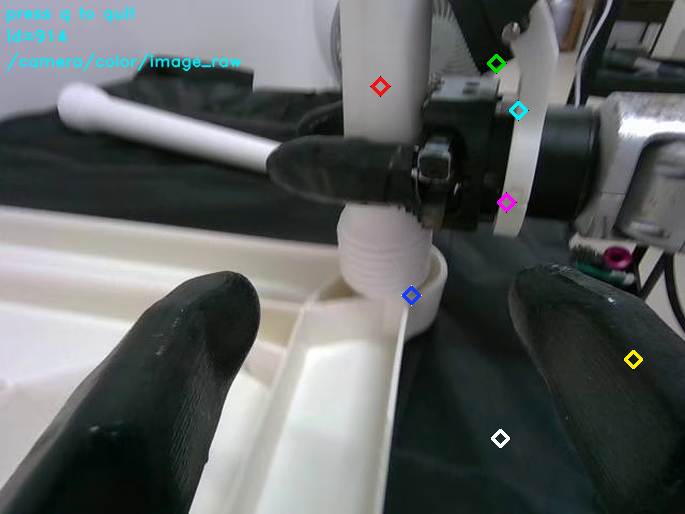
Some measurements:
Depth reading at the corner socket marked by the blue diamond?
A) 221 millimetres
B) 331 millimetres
A) 221 millimetres
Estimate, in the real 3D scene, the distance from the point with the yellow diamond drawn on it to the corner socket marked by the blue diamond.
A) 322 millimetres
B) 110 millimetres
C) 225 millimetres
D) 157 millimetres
D) 157 millimetres
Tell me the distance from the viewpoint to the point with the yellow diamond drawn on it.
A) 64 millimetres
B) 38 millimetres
A) 64 millimetres
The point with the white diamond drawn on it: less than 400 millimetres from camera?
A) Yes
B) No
A) Yes
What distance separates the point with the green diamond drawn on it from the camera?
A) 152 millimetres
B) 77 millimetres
A) 152 millimetres
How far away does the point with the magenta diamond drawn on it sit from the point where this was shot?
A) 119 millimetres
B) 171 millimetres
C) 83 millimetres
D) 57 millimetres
B) 171 millimetres
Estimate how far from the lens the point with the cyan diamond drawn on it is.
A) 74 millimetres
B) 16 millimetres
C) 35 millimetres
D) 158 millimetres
D) 158 millimetres
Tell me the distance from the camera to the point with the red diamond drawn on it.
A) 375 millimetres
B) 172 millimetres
B) 172 millimetres
